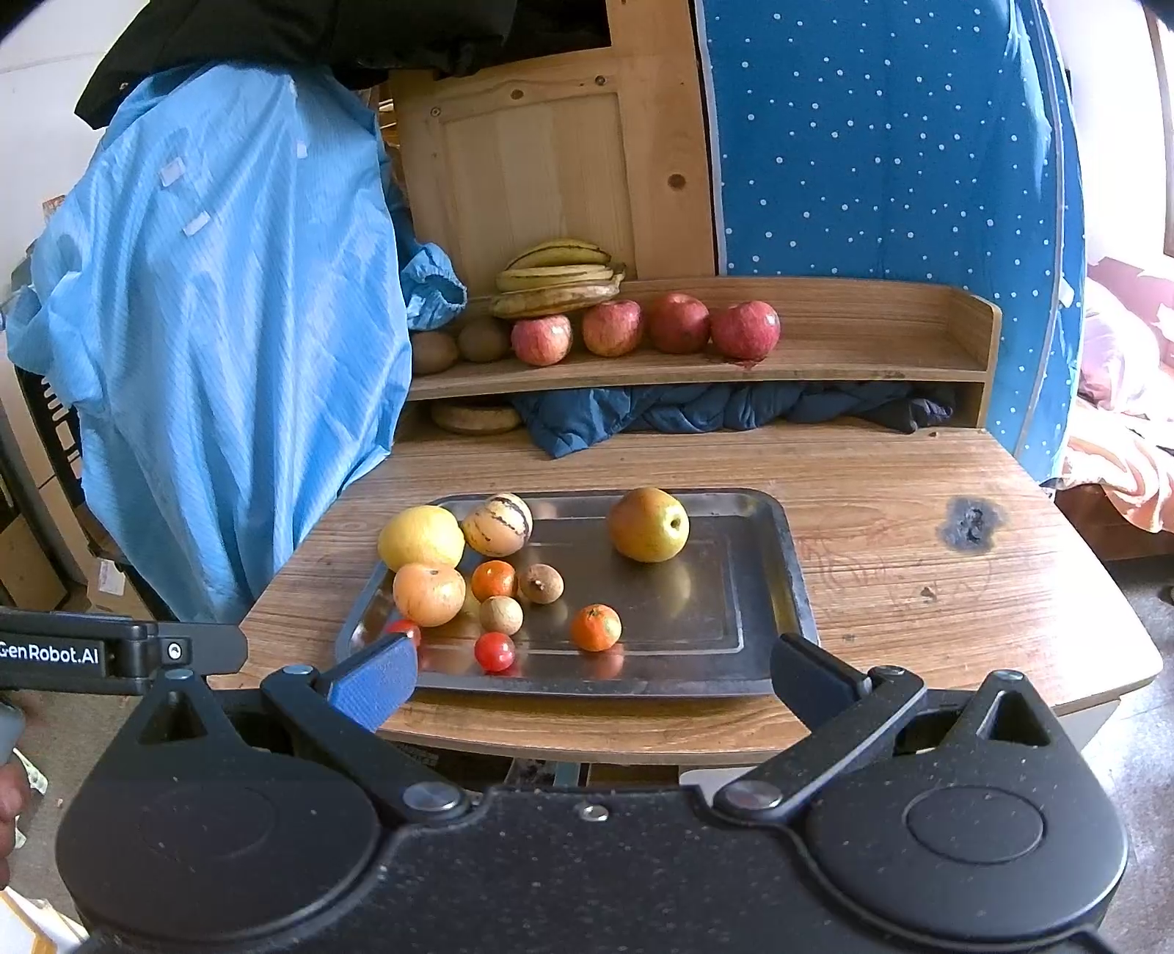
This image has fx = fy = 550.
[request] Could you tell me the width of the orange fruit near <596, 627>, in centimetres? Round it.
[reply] About 3 cm, judging by the image.
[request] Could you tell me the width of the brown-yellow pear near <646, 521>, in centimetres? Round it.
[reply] About 6 cm, judging by the image.
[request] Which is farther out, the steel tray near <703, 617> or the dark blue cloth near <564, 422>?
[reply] The dark blue cloth is further away.
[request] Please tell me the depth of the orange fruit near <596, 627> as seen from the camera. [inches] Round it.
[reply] Maybe 13 in.
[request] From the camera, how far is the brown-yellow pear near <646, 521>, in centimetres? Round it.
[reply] The camera is 37 cm from the brown-yellow pear near <646, 521>.
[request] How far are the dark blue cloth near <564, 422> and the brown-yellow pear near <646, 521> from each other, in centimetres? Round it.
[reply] Around 21 cm, point to point.
